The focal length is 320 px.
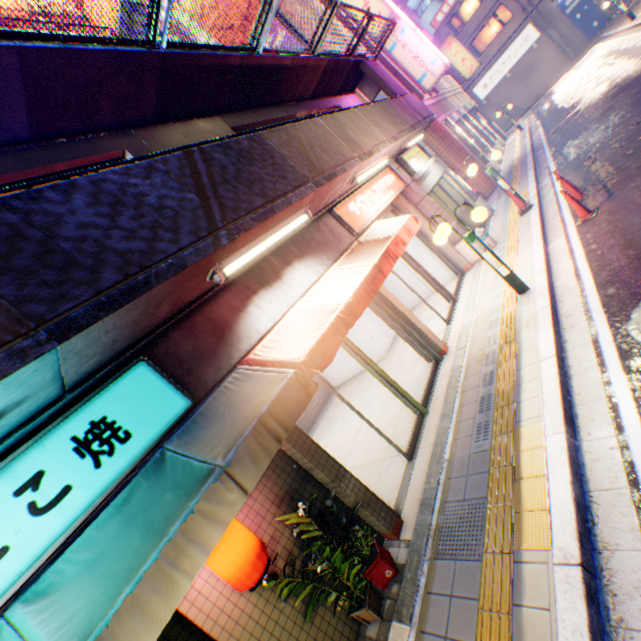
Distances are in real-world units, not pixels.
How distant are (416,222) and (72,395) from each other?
6.75 metres

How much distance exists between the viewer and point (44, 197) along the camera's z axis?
2654 millimetres

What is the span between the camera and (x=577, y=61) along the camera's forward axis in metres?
27.8

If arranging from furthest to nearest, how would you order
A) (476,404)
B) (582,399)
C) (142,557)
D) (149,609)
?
(476,404) → (582,399) → (142,557) → (149,609)

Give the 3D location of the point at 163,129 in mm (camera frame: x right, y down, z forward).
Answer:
(-2850, -3470, 5828)

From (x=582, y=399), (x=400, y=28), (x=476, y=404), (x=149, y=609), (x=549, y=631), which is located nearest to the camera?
(x=149, y=609)

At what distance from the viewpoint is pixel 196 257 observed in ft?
10.4

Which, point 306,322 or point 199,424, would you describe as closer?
point 199,424

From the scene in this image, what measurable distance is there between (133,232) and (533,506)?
4752 millimetres

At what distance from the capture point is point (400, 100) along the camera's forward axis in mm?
10500

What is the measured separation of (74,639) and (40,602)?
1.66ft

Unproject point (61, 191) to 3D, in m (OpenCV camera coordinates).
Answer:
(-2.23, -1.11, 2.76)

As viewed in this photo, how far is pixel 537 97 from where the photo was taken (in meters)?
30.7

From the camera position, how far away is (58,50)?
12.4ft

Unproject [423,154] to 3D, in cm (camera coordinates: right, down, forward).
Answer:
(385, -622, 1203)

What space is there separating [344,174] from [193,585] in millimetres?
6195

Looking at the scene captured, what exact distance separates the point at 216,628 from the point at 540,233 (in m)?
9.59

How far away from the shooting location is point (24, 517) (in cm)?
241

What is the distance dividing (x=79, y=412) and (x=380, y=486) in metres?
4.72

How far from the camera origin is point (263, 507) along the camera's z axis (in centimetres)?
401

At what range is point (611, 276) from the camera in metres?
5.15

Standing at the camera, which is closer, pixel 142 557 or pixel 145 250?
pixel 142 557

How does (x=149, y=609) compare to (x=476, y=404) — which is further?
(x=476, y=404)
